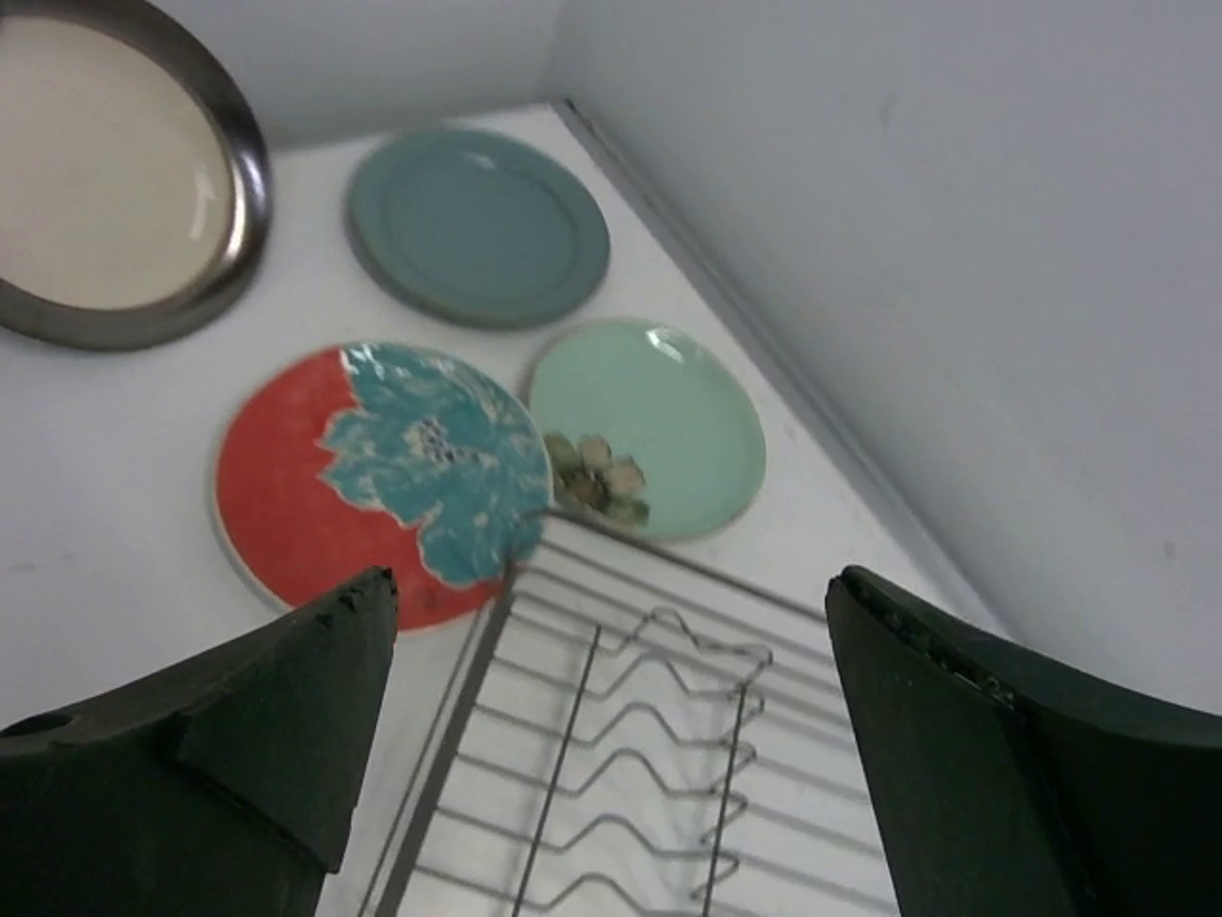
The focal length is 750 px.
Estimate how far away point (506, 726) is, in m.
0.46
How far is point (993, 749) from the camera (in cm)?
8.3
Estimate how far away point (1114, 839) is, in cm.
6.3
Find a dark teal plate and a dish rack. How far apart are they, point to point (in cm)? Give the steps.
Dark teal plate: pixel (472, 228), depth ≈ 63.9 cm
Dish rack: pixel (642, 753), depth ≈ 47.7 cm
Difference in the image plane ≈ 41.0 cm
Depth difference = 63.9 - 47.7 = 16.2 cm
Distance = √(difference in the image plane² + depth difference²) = √(41.0² + 16.2²) = 44.1 cm
